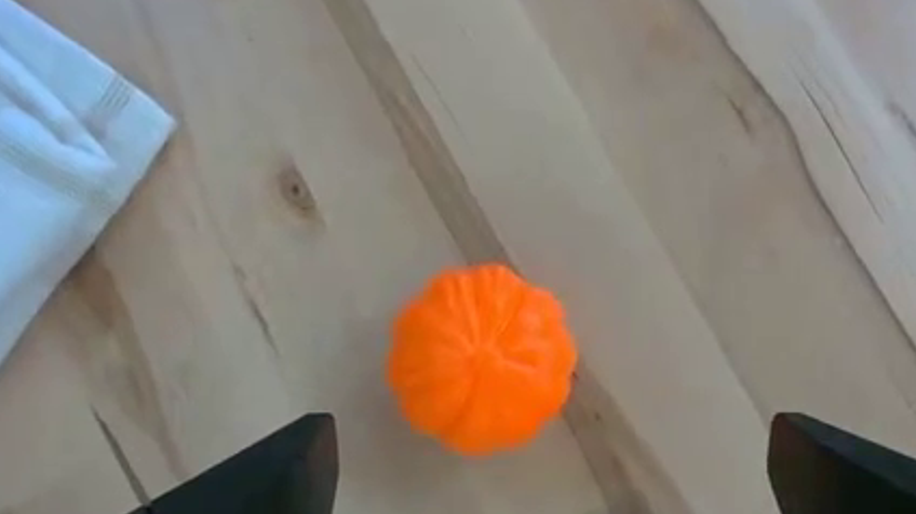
Query: Give the lateral move that would center the gripper on the orange fruit.
Result: left by 18 mm
Query: Ignoring left-right and up-down, how far ahead of the fingers along the gripper's pointing direction is the orange fruit?
Result: about 68 mm
